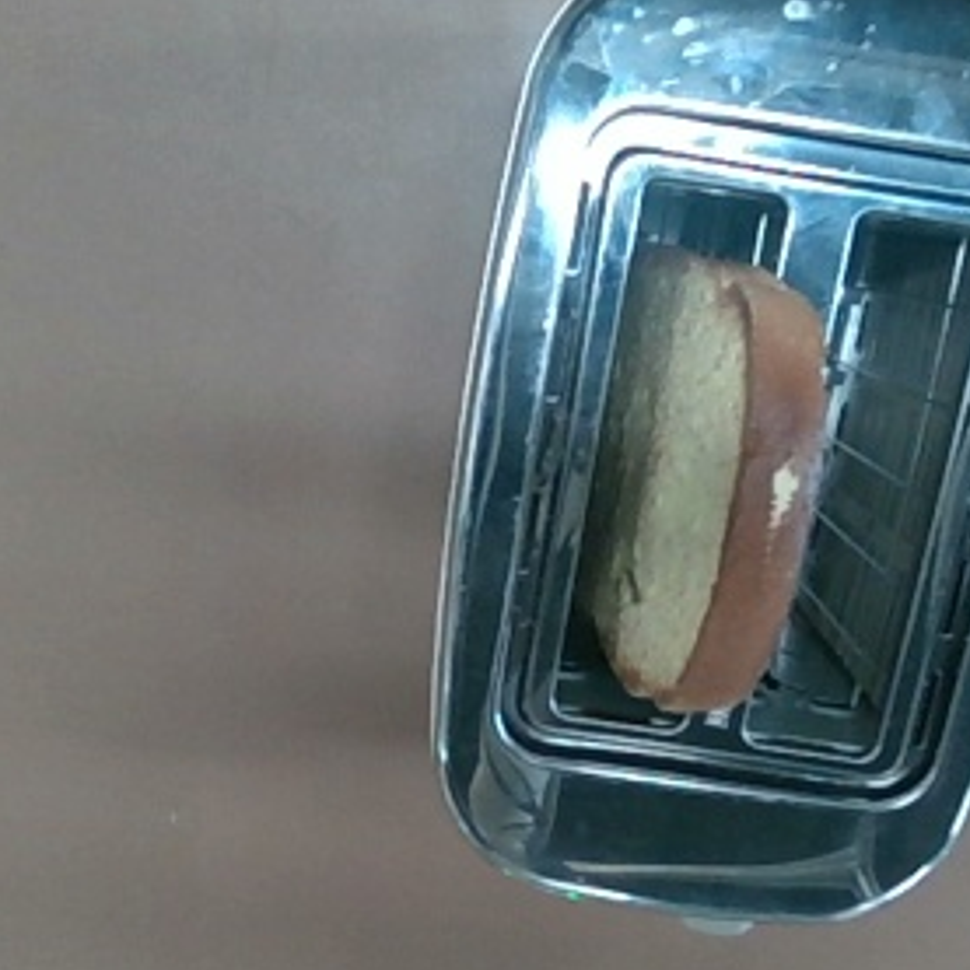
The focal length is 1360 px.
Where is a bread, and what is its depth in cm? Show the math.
Location: (712, 432)
Endpoints: (665, 709), (742, 267)
Size in pixels = sqrt((742 - 665)**2 + (709 - 267)**2) = 449 px
Real size ~ 10.2 cm
Depth = focal length * real size / size in pixels = 1360 * 10.2 / 449 = 30.9 cm
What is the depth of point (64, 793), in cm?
56.7
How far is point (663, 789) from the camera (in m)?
0.365
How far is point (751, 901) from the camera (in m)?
0.377
